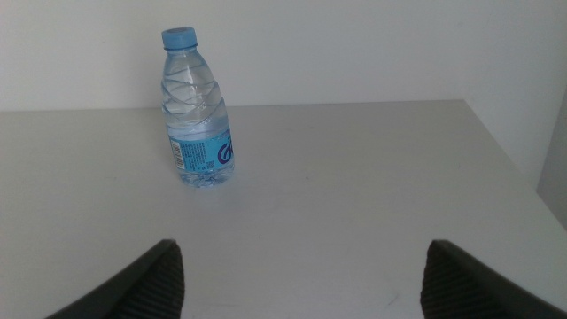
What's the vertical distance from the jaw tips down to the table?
14.8 cm

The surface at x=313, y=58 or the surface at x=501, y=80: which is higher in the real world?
the surface at x=313, y=58

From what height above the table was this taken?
23.3 cm

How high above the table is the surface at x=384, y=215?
0.0 cm

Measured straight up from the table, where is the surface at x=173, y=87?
12.1 cm

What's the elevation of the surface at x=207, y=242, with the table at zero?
0.0 cm

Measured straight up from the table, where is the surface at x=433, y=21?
12.5 cm

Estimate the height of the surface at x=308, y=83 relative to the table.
4.0 cm

